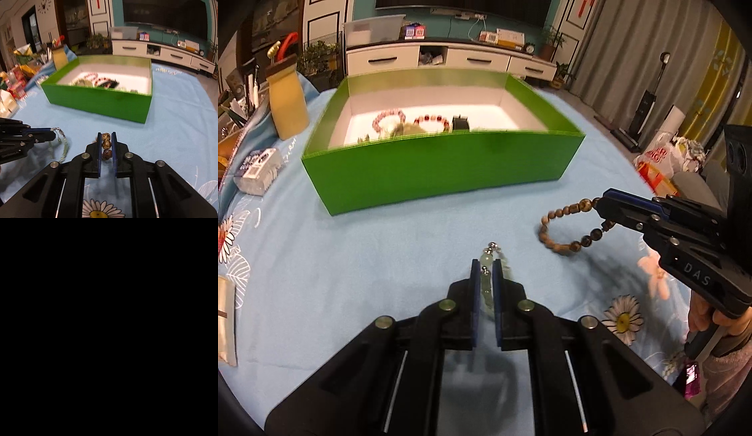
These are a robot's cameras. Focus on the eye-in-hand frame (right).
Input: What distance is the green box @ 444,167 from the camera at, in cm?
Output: Approx. 16.9 centimeters.
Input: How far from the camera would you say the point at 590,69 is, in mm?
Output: Approx. 1839 millimeters.
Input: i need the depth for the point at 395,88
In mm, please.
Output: Approx. 252 millimeters.
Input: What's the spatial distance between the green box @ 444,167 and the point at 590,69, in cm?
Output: Approx. 276.6 centimeters.
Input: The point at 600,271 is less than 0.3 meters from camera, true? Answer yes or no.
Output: Yes.
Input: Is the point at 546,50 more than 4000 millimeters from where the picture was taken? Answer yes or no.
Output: No.
